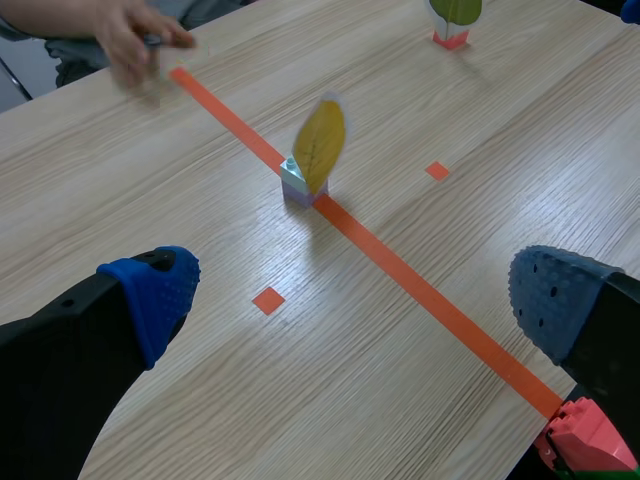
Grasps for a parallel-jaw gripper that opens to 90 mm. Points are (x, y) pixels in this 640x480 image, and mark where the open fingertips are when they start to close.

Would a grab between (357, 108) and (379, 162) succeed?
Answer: No

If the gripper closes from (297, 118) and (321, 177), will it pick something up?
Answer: Yes

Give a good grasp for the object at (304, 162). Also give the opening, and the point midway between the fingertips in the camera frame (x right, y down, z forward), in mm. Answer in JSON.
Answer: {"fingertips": [[288, 148], [346, 125]], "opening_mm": 56, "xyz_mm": [-5, -94, 332]}

